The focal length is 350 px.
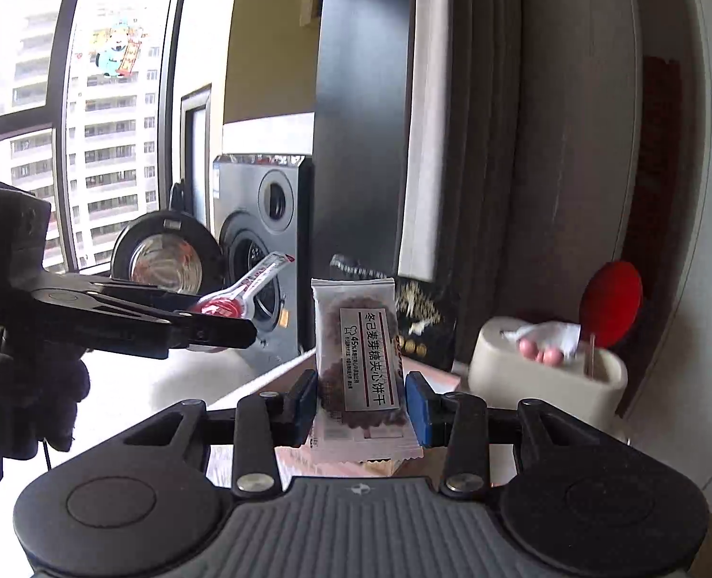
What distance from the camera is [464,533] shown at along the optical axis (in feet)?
0.140

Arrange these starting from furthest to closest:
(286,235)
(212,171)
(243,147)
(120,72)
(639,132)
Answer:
(120,72), (212,171), (243,147), (286,235), (639,132)

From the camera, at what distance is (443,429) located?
3.73 inches

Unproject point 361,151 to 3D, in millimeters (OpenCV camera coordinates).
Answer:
(13, -305, 746)

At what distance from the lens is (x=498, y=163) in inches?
27.41

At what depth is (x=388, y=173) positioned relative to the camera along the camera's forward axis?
704 mm

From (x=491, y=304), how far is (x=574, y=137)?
0.484 meters

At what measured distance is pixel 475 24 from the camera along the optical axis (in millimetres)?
495

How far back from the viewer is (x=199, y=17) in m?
1.301

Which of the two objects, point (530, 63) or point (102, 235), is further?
point (102, 235)

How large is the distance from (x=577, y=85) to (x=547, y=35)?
151 mm

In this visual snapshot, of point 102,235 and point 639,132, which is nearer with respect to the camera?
point 639,132

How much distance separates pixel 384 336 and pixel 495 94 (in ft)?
2.229

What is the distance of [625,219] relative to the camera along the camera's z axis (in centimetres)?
66.4

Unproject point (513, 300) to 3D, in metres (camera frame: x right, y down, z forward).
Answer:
(0.412, 0.030, 0.870)

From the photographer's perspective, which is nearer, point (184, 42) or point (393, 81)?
point (393, 81)

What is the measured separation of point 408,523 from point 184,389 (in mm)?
1461

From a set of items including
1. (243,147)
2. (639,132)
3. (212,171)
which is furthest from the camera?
(212,171)

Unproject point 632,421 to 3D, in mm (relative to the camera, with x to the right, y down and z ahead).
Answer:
(854, 408, 794)

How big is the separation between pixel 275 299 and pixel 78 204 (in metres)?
1.465

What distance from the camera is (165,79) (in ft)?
5.246

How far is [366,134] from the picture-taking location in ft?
2.368

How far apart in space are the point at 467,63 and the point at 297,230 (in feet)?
2.037
